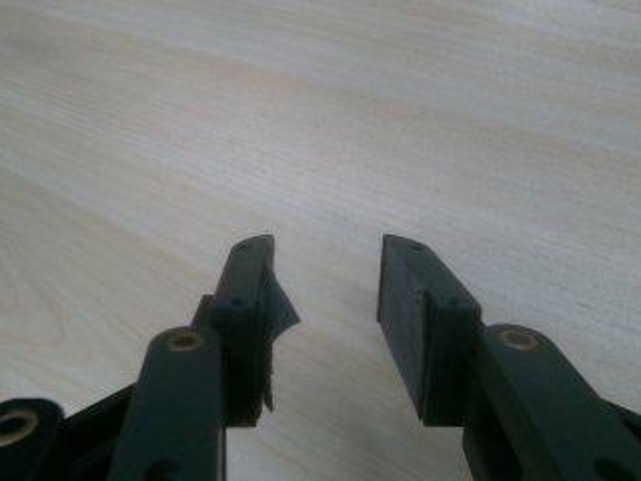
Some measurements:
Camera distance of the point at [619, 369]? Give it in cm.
about 11.4 cm
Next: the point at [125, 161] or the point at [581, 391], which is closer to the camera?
the point at [581, 391]
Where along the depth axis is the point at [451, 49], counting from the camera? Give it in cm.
about 14.9 cm
